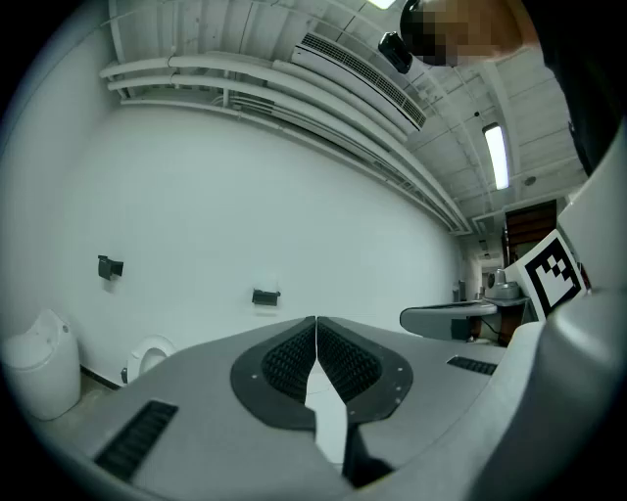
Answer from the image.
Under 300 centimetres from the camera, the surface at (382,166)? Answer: yep
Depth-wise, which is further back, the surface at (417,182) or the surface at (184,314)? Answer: the surface at (417,182)
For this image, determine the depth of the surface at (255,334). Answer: about 8.2 centimetres
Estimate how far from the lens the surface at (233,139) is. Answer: about 103.0 centimetres
